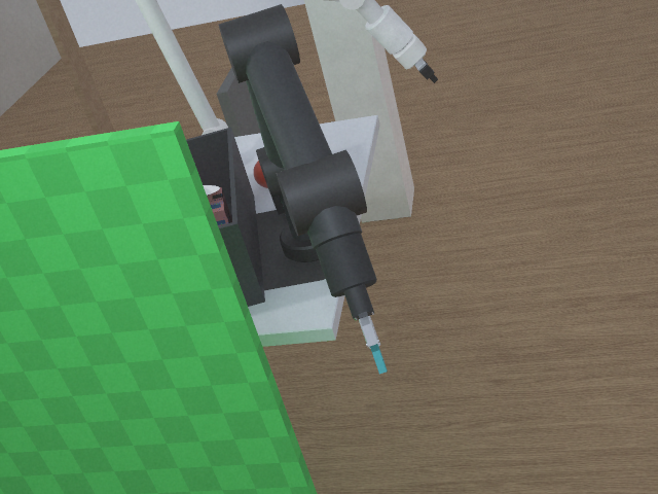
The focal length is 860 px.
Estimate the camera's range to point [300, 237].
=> ~1.60 m
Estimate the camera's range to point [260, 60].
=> ~1.25 m
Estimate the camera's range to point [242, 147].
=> ~2.09 m
